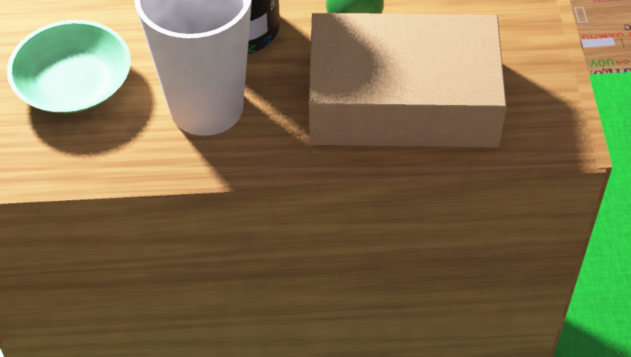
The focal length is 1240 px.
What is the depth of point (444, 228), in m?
0.876
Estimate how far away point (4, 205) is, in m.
0.822
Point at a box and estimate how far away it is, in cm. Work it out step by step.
Pixel: (405, 80)
Endpoints: (310, 78), (503, 81)
Size in the image = √((503 − 310)² + (81 − 78)²) = 193 px
Actual size ≈ 12.9 cm
Depth = focal length × actual size ÷ size in the image = 1240 × 12.9 ÷ 193 = 82.9 cm
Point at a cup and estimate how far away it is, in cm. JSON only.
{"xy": [199, 59], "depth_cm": 77.8}
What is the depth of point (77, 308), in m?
0.932
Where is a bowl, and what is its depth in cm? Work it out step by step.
Pixel: (68, 66)
Endpoints: (7, 66), (129, 66)
Size in the image = 129 − 7 = 122 px
Actual size ≈ 8.5 cm
Depth = focal length × actual size ÷ size in the image = 1240 × 8.5 ÷ 122 = 86.4 cm
